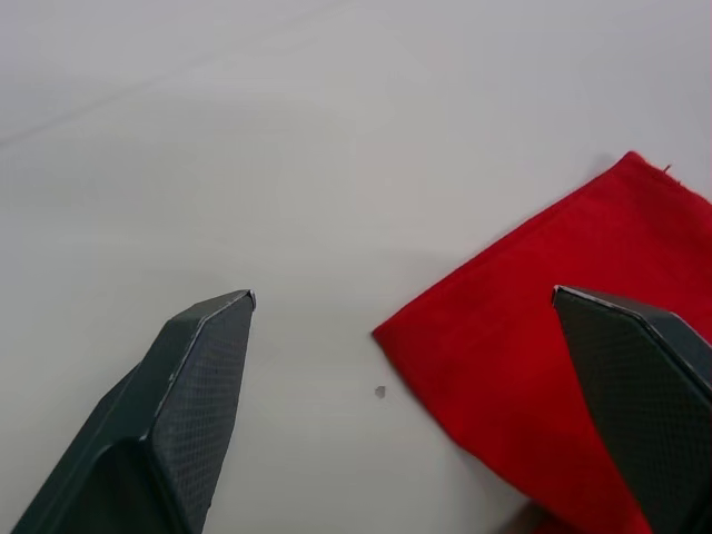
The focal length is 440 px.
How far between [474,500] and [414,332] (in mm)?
40

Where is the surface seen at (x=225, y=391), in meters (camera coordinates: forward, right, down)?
(0.079, -0.024, 0.023)

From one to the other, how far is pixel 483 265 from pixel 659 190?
0.07m

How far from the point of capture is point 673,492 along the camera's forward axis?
61 mm

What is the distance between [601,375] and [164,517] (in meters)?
0.07

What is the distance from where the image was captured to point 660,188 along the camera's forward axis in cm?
14.5

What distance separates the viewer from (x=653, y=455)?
65 mm

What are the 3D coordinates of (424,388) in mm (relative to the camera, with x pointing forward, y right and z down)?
(105, 16, 30)

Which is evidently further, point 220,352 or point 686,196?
point 686,196

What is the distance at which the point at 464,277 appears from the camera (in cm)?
12.2

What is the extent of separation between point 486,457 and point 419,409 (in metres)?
0.02

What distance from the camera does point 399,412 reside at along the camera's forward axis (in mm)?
105

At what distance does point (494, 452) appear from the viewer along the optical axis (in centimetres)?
9.8

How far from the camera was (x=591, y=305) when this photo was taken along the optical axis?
8.3 centimetres

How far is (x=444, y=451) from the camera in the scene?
0.333 feet

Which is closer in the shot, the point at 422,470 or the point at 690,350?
the point at 690,350

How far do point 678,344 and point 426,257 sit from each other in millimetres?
71

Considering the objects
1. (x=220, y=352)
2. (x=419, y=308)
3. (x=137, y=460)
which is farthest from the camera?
(x=419, y=308)

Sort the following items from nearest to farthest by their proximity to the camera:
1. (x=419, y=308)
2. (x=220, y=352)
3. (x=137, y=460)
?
(x=137, y=460)
(x=220, y=352)
(x=419, y=308)

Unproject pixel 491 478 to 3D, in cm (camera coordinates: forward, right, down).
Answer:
(9.9, 3.1, 4.9)

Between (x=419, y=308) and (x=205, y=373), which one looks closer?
(x=205, y=373)

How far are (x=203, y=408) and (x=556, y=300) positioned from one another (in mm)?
76

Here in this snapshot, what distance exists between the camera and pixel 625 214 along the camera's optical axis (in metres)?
0.14
